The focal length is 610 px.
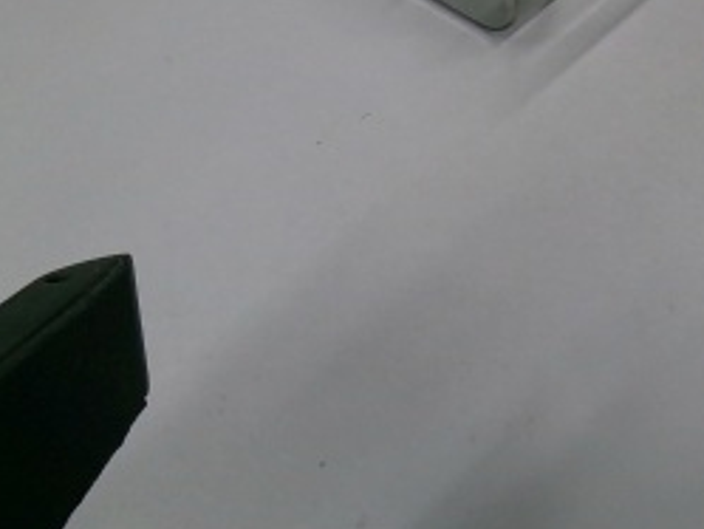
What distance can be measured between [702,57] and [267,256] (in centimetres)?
15.4

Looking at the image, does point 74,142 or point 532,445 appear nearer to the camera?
point 532,445

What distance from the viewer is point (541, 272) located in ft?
0.554

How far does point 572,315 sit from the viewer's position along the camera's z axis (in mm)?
161

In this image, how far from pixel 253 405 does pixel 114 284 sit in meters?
0.090

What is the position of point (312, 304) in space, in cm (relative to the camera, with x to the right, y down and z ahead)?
(-1.1, 1.2, 18.0)

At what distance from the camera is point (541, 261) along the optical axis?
0.170m

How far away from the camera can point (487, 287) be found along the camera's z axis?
0.559 ft

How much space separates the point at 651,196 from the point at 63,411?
160 mm

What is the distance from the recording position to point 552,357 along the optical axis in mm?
157

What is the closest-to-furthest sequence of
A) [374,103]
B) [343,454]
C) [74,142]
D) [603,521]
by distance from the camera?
[603,521] → [343,454] → [374,103] → [74,142]

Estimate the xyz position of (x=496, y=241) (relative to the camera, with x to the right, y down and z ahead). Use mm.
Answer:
(42, -7, 176)

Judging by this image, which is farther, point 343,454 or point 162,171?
point 162,171

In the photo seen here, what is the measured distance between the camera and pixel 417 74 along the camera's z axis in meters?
0.214

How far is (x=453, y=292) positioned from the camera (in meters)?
0.172

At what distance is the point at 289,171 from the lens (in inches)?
8.06

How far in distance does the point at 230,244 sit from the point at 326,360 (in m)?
0.052

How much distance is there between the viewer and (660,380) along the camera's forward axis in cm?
14.8

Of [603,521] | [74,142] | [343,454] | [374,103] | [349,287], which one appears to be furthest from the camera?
[74,142]

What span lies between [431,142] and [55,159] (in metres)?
0.137

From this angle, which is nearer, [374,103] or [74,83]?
[374,103]

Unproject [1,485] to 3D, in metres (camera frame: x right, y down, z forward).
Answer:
(-0.037, 0.023, 0.067)

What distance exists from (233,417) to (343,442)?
32 mm
